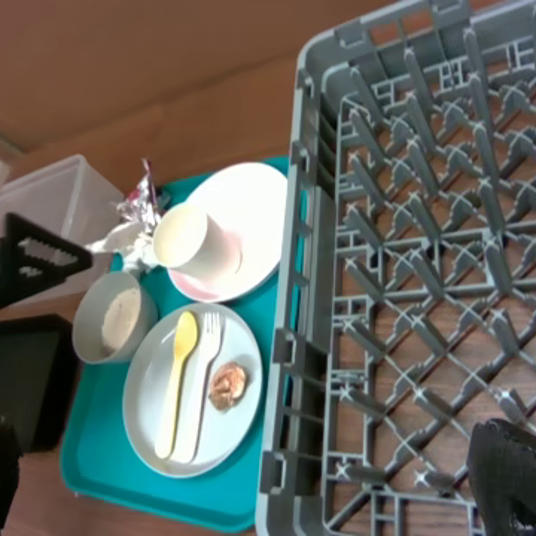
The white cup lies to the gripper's left.
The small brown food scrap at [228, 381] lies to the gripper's left.
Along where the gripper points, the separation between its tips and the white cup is 39.0 cm.
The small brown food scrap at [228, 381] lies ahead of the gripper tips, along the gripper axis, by 33.0 cm.
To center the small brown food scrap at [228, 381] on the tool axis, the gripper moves 1.7 cm left and 24.3 cm down.
